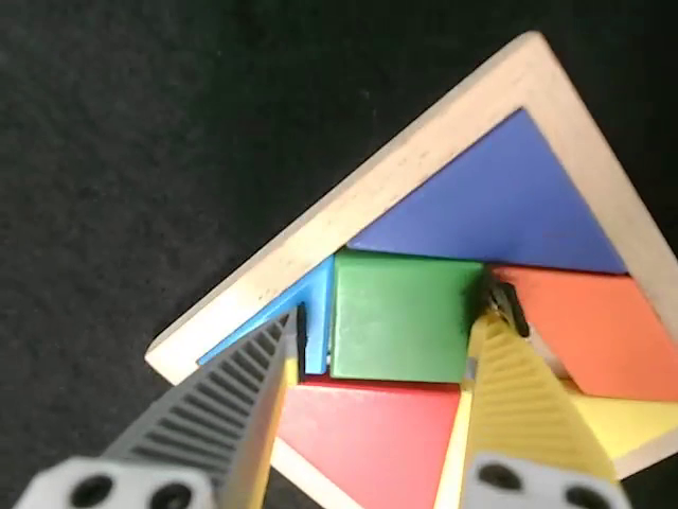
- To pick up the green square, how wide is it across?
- 3.3 centimetres
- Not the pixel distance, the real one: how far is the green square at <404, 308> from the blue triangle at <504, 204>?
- 3.3 centimetres
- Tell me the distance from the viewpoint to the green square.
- 11.4 centimetres
